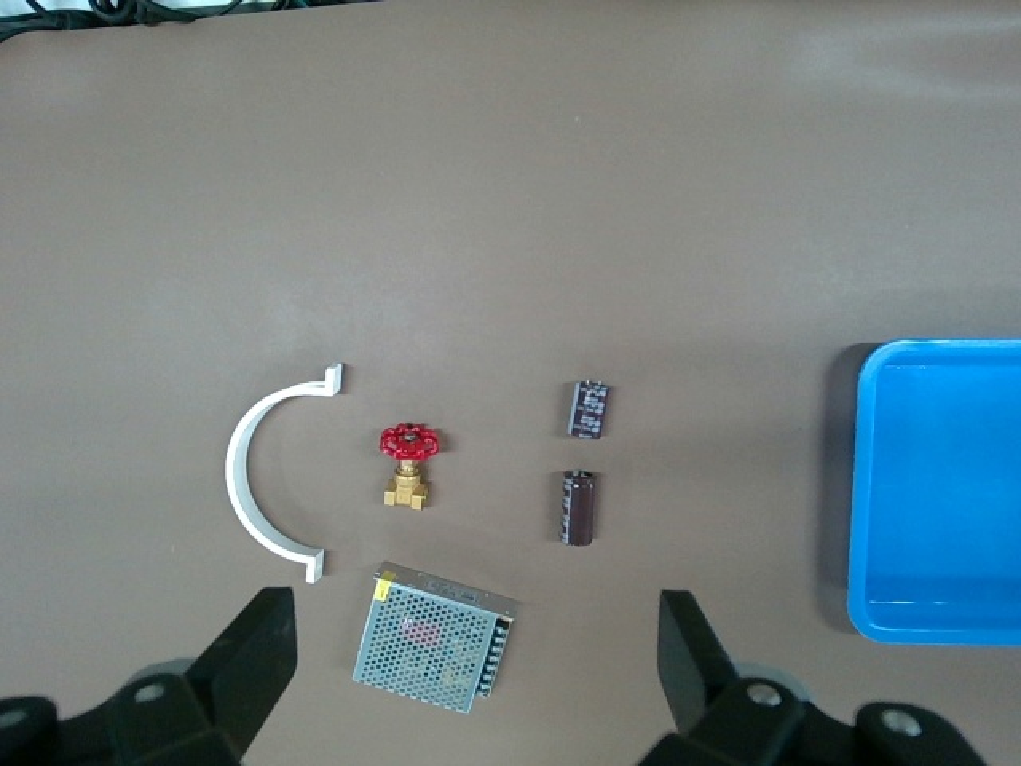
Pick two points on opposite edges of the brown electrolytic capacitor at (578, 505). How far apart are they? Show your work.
True size ≈ 6.5 cm
Edges: (578, 469), (578, 544)
Size in pixels = 544 - 469 = 75 px
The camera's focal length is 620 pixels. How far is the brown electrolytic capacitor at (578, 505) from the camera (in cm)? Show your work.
Depth = focal length · true size / size in pixels = 620 · 6.5 / 75 = 53.7 cm
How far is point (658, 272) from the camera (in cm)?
54.3
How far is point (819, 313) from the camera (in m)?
0.54
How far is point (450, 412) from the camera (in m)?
0.56
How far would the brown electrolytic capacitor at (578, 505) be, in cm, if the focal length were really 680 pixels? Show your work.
Depth = focal length · true size / size in pixels = 680 · 6.5 / 75 = 58.9 cm
